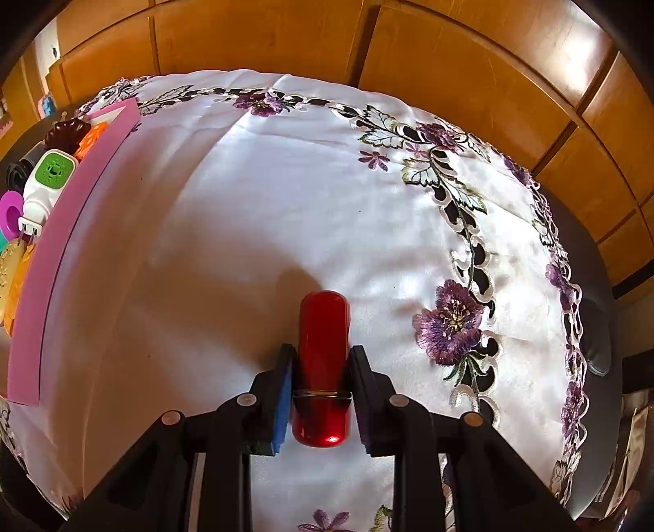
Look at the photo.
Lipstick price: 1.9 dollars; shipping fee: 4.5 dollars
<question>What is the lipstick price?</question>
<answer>The lipstick price is 1.9 dollars.</answer>
<question>Next, the distance between the white tablecloth located at (286, 183) and the point at (467, 326). (Unit: cm) Round it. Number only.</question>
<answer>16</answer>
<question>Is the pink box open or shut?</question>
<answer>The pink box is open at the top.</answer>
<question>Is it more than 5 centimetres from the camera to the point at (377, 399)?</question>
<answer>Yes</answer>
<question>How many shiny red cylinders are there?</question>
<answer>There is one shiny red cylinder.</answer>
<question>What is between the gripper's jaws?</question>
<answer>A shiny red cylinder</answer>
